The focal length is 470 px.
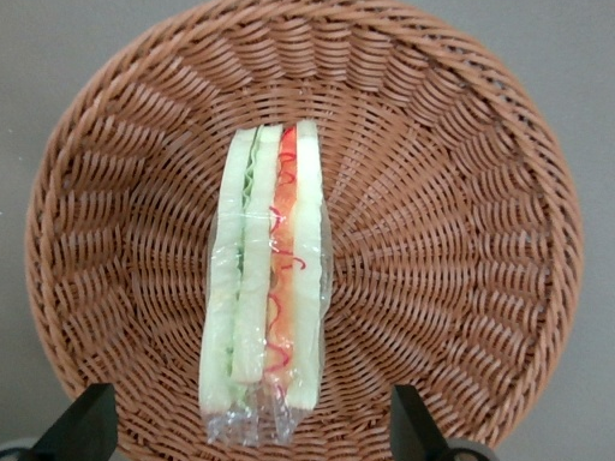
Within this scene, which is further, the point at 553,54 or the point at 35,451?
the point at 553,54

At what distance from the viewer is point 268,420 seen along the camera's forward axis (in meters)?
0.18

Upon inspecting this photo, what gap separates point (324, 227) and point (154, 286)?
13.1 centimetres

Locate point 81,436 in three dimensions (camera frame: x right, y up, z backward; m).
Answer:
(-0.060, -0.055, -0.119)

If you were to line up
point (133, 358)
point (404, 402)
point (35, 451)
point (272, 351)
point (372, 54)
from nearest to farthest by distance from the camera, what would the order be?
1. point (35, 451)
2. point (404, 402)
3. point (272, 351)
4. point (372, 54)
5. point (133, 358)

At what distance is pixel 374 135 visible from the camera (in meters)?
0.27

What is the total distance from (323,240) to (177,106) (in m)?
0.12

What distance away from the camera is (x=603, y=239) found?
0.988ft

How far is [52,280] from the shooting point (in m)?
0.25

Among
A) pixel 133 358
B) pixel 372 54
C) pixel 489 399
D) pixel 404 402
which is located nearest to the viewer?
pixel 404 402

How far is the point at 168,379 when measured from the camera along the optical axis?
0.978 ft

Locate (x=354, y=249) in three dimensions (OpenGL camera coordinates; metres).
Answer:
(0.028, -0.011, -0.282)

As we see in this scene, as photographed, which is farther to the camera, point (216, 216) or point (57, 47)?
point (57, 47)

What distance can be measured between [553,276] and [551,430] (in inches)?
5.98

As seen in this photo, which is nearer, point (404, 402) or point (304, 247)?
point (404, 402)

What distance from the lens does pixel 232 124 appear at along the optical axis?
272 mm

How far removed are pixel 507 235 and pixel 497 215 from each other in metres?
0.01

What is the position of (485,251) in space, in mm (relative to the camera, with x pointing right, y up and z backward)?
(106, -13, -280)

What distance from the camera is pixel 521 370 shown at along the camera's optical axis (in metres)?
0.26

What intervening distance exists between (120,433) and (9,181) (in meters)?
0.17

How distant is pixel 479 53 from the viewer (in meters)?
0.22

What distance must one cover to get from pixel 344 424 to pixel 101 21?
0.29 m

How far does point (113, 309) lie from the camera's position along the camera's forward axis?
0.927ft
